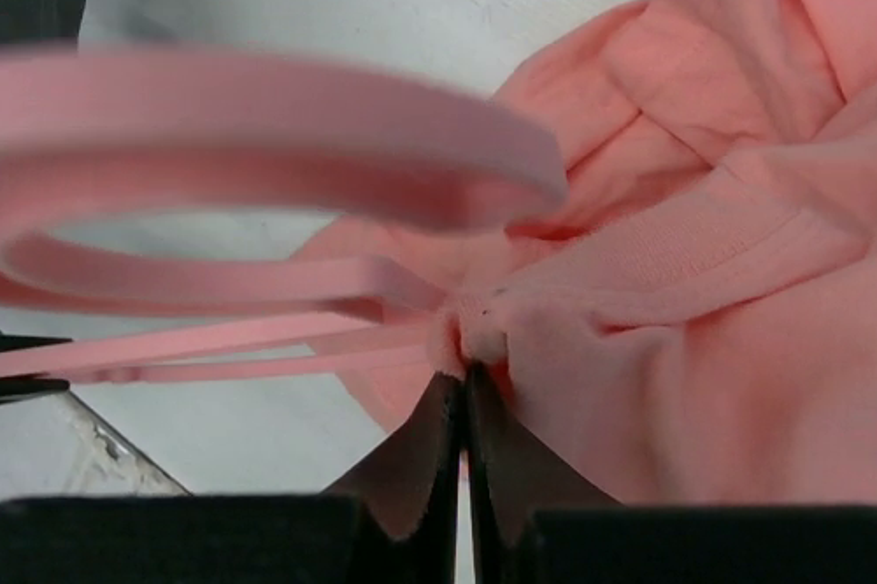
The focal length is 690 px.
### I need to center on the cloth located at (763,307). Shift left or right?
right

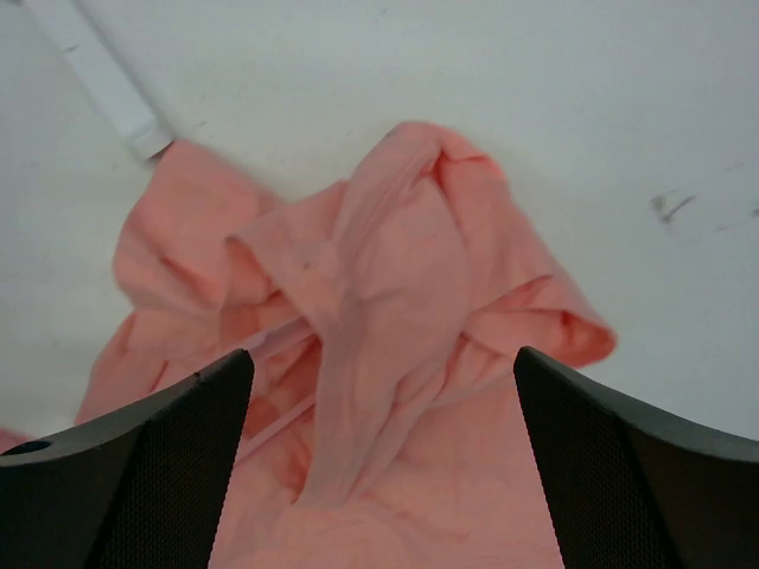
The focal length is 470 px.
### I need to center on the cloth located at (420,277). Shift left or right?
right

